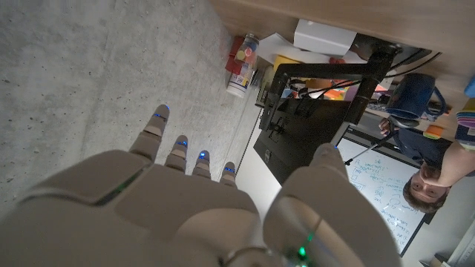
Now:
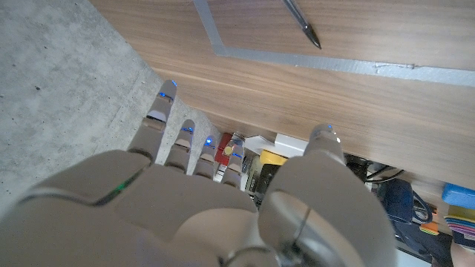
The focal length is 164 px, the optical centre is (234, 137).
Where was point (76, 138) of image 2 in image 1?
[84, 16]
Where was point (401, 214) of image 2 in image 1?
[412, 110]
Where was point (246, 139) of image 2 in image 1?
[260, 41]
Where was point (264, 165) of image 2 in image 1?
[279, 65]
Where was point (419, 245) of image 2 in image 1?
[415, 153]
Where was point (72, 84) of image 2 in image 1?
out of view
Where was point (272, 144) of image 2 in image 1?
[290, 43]
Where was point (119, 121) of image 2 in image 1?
[122, 1]
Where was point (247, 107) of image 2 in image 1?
out of view
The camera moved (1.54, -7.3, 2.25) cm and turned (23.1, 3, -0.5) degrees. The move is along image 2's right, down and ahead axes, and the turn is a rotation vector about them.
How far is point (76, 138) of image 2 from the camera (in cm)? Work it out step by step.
Same point in image 1: (84, 16)
Lens distortion: small, but non-square pixels can throw off triangulation
Depth ≈ 30.5 cm
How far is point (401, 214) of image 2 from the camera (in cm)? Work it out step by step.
Same point in image 1: (412, 110)
Lens distortion: small, but non-square pixels can throw off triangulation
Depth ≈ 45.3 cm
